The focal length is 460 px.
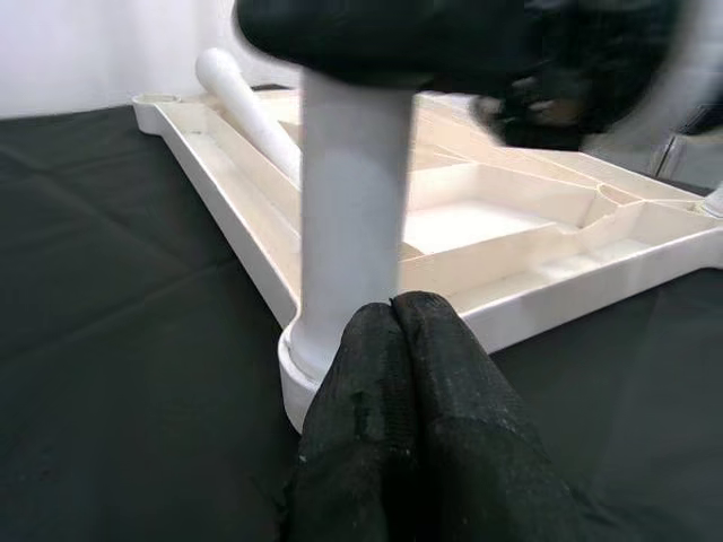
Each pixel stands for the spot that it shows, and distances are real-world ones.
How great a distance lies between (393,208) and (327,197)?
0.059 feet

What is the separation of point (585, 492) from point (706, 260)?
215mm

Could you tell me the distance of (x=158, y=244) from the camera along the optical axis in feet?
0.973

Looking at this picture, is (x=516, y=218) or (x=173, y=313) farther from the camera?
(x=516, y=218)

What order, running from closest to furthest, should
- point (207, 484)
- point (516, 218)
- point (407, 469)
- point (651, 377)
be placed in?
1. point (407, 469)
2. point (207, 484)
3. point (651, 377)
4. point (516, 218)

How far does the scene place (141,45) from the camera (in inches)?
24.49

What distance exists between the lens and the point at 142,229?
0.312m

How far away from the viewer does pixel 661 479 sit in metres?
0.174

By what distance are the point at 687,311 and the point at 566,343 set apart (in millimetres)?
96

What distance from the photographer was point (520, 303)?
194 millimetres

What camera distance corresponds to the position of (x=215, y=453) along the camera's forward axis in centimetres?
16.9

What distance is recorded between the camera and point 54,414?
0.180m

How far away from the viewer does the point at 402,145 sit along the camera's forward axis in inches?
4.50

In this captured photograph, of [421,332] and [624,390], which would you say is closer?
[421,332]

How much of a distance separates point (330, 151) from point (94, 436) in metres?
0.144

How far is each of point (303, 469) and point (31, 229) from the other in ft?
1.103

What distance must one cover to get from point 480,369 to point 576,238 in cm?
26.5

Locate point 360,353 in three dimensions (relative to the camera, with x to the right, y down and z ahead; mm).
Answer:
(-1, 13, 72)

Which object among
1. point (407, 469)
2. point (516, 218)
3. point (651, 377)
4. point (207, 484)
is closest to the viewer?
point (407, 469)

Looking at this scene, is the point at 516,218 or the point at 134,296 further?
the point at 516,218

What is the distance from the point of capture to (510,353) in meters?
0.224

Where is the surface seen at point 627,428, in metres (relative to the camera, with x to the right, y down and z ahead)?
(0.111, 0.067, 0.193)

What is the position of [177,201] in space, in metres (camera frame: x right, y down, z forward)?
(-0.142, -0.052, 0.350)
